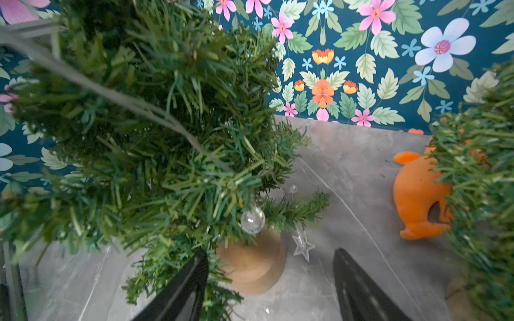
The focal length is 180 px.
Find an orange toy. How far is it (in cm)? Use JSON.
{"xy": [416, 191], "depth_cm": 29.0}
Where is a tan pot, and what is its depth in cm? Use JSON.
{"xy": [254, 263], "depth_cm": 27.1}
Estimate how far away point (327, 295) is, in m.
0.26
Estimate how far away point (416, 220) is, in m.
0.28
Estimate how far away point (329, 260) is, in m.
0.29
